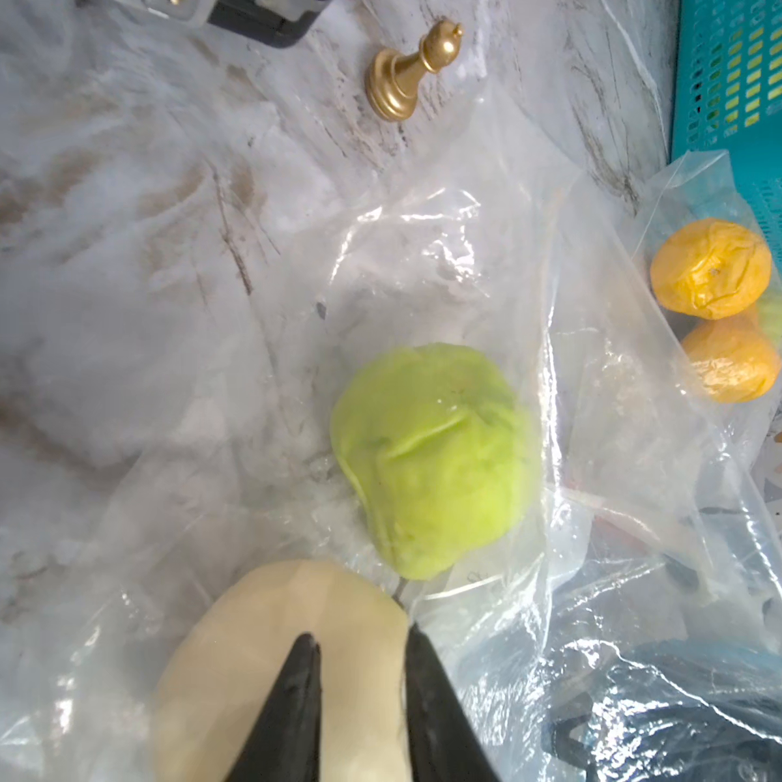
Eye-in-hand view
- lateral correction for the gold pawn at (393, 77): right
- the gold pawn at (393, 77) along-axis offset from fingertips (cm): 15.5
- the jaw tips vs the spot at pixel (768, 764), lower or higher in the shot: higher
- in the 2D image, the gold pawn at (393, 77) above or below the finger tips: above
